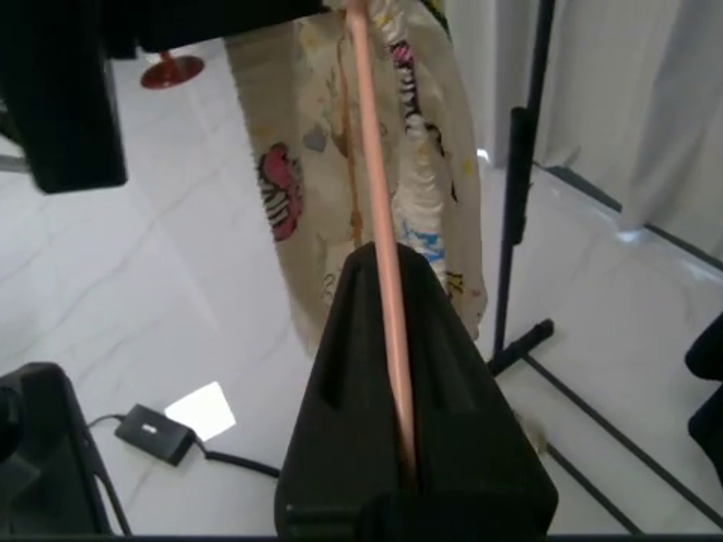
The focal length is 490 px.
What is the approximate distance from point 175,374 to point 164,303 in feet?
0.977

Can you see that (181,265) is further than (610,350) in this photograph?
Yes

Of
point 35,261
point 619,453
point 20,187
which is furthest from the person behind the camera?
point 20,187

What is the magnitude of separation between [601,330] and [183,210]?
1.560m

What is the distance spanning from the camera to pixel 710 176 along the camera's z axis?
1.333 meters

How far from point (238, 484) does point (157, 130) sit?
191.6 centimetres

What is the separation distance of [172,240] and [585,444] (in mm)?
1512

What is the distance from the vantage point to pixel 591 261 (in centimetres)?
149.3

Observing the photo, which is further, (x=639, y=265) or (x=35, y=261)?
(x=35, y=261)

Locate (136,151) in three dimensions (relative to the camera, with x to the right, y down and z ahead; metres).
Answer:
(-1.096, -0.583, 2.303)

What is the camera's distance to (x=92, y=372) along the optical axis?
143.2 centimetres

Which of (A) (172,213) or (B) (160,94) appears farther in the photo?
(B) (160,94)

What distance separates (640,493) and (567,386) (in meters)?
0.274

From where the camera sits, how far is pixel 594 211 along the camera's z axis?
1.621 metres

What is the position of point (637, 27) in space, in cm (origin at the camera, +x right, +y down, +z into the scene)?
(73.1, -64.5, 129.7)

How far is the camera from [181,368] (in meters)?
1.414

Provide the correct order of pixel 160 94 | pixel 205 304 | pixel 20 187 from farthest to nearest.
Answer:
1. pixel 160 94
2. pixel 20 187
3. pixel 205 304

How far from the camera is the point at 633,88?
1404 mm

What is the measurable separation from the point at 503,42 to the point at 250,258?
1090 millimetres

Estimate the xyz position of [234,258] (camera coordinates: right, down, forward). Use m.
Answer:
(-0.455, -0.046, 1.713)

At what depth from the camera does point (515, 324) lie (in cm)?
137.9

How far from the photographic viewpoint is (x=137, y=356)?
1462 mm

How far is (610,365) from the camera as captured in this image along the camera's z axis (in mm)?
1256
